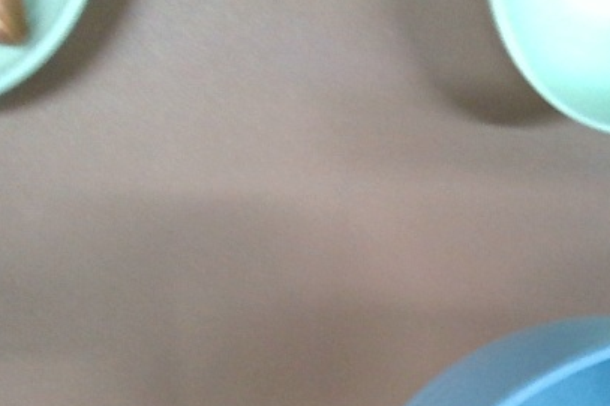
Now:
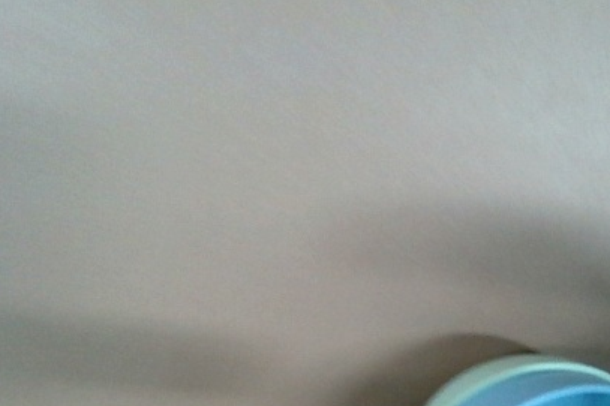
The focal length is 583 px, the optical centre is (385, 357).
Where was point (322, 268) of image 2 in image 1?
out of view
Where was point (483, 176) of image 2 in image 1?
out of view
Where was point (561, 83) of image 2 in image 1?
out of view
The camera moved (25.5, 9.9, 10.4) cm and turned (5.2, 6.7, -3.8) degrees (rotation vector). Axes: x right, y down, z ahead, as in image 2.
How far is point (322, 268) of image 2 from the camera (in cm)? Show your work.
In image 1: out of view, so can't triangulate
Estimated depth ≈ 27.9 cm
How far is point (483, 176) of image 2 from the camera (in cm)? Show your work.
In image 1: out of view, so can't triangulate
Estimated depth ≈ 27.5 cm
